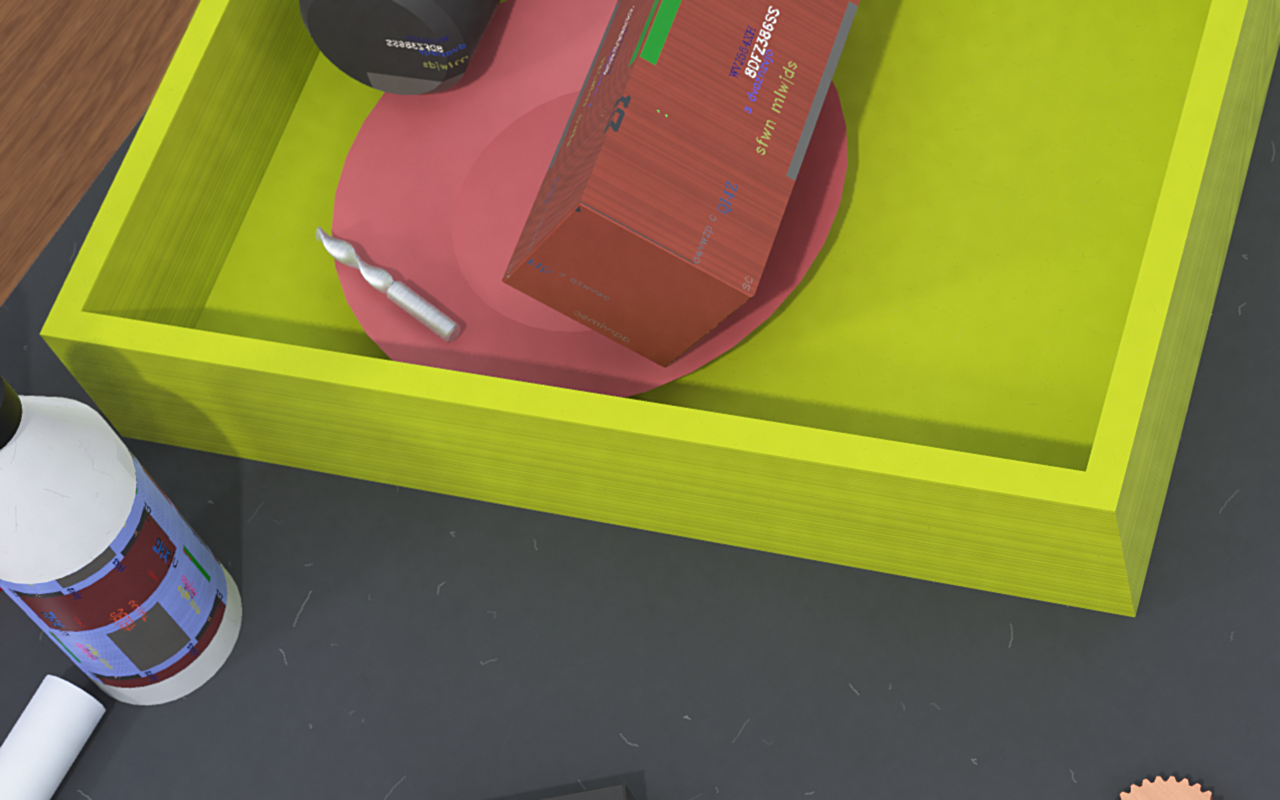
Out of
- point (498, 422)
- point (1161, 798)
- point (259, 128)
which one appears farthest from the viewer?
point (259, 128)

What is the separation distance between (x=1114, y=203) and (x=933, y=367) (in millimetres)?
93

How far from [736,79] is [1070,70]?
159mm

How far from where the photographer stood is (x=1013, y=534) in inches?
33.59

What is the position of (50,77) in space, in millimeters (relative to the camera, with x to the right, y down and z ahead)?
(-473, -259, 2098)

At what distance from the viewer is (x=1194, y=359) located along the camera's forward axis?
91.3 cm

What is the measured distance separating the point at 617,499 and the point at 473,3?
0.691 feet

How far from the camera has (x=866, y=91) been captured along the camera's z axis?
1.017m

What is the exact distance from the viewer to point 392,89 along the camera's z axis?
3.387ft

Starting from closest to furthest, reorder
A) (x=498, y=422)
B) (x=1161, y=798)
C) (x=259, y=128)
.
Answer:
(x=1161, y=798) < (x=498, y=422) < (x=259, y=128)

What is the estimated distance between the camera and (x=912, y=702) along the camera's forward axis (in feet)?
2.895

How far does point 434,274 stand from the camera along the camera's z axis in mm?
1012

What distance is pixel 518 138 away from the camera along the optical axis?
1042 mm

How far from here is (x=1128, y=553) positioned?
2.787ft

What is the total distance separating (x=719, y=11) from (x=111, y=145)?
1.212 metres

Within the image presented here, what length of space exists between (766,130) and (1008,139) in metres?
0.126

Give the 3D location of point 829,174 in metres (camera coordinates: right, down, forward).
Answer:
(0.071, -0.084, 0.977)

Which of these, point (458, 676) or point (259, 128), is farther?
point (259, 128)

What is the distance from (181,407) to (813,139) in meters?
0.258

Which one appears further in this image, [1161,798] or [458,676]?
[458,676]

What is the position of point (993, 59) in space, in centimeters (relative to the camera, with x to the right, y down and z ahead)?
(13.7, -13.2, 101.0)

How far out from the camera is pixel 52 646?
0.979 meters
